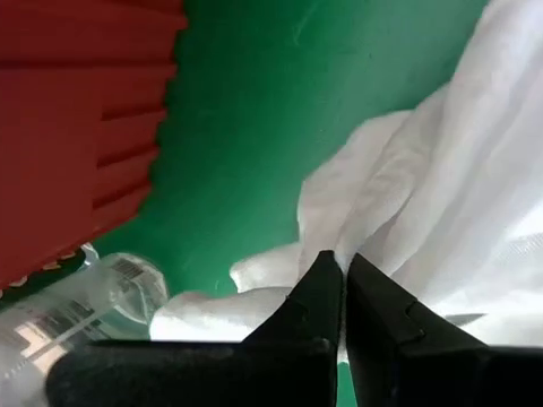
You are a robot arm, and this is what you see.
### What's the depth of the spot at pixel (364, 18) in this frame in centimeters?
20

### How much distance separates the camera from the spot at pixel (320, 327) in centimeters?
6

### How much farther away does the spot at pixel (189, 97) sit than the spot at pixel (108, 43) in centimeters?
7

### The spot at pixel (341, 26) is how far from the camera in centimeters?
20

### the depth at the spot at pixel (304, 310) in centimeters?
7

